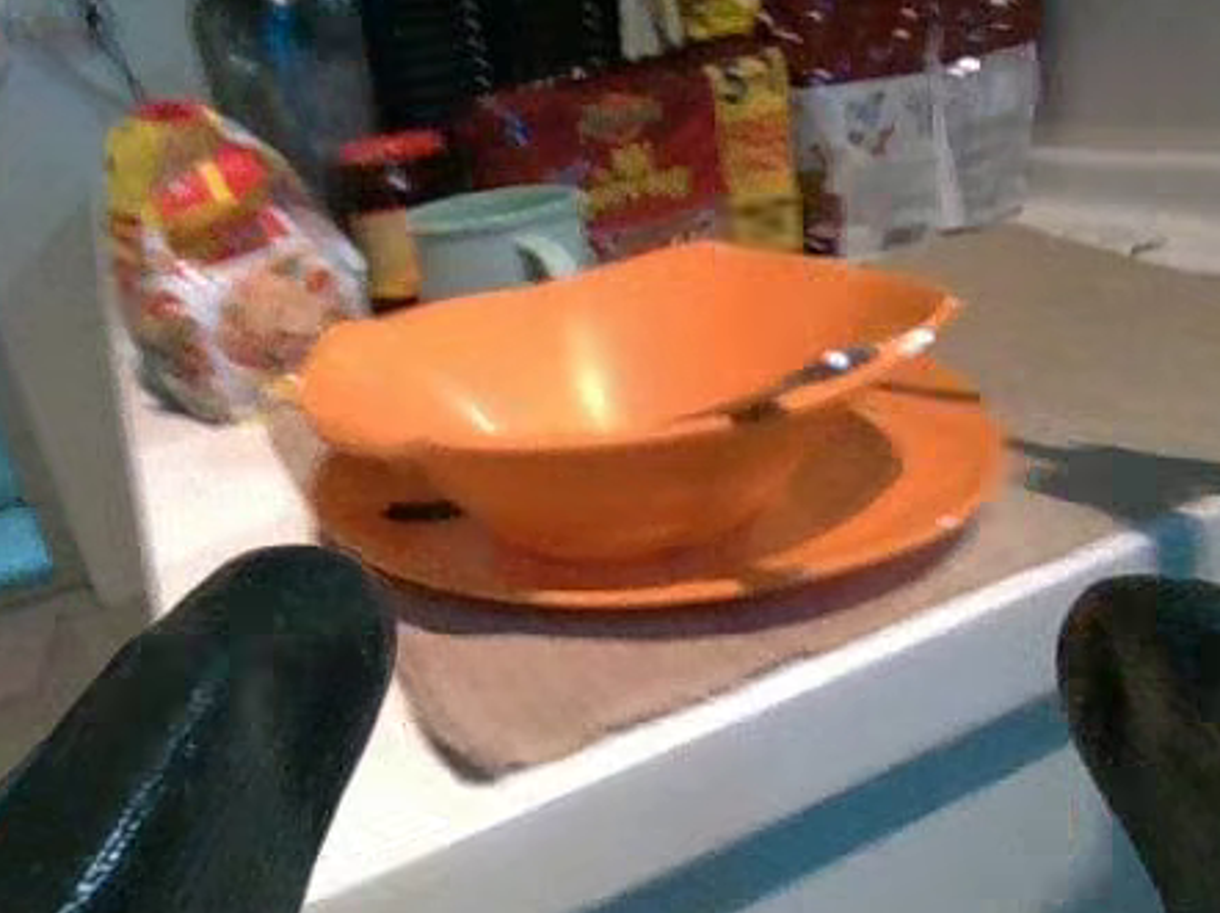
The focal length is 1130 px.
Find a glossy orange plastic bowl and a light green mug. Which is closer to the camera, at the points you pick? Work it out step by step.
Glossy orange plastic bowl: at (536, 404), depth ≈ 39.4 cm
Light green mug: at (495, 238), depth ≈ 46.6 cm
Depths: 39.4 < 46.6
Closer: glossy orange plastic bowl
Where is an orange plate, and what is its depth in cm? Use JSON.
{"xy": [906, 473], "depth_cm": 34.4}
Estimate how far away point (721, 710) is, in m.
0.26
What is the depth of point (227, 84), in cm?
60.5
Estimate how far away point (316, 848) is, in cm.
9.0
